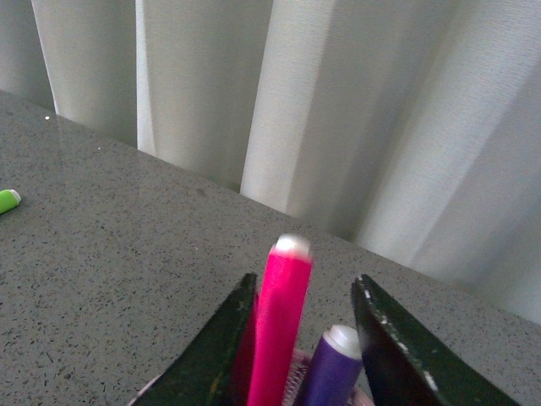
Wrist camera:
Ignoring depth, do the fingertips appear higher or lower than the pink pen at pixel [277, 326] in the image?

Higher

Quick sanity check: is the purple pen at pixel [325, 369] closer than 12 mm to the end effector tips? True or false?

False

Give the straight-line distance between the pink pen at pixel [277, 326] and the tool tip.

About 0.6 in

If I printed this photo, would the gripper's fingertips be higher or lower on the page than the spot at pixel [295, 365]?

Higher

